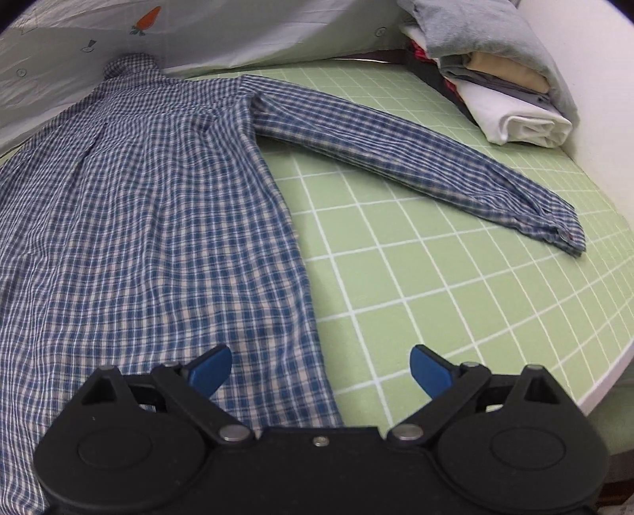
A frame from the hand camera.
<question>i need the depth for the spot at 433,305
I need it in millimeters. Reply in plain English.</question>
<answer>In this image, the depth of the spot at 433,305 is roughly 198 mm.</answer>
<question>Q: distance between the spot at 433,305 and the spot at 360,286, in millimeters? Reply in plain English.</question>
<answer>The Euclidean distance from the spot at 433,305 to the spot at 360,286 measures 54 mm.</answer>
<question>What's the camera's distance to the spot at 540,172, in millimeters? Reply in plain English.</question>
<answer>Seen from the camera, the spot at 540,172 lies at a depth of 329 mm.</answer>
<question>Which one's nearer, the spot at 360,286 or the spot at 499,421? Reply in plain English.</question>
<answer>Of the two, the spot at 360,286 and the spot at 499,421, the one nearest the camera is the spot at 499,421.</answer>
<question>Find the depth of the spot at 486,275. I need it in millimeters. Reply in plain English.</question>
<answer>The range from the camera to the spot at 486,275 is 217 mm.</answer>
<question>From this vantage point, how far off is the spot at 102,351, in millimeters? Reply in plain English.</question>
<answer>Seen from the camera, the spot at 102,351 lies at a depth of 154 mm.</answer>
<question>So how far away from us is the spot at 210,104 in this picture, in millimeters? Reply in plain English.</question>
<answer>The camera sees the spot at 210,104 at a depth of 319 mm.</answer>
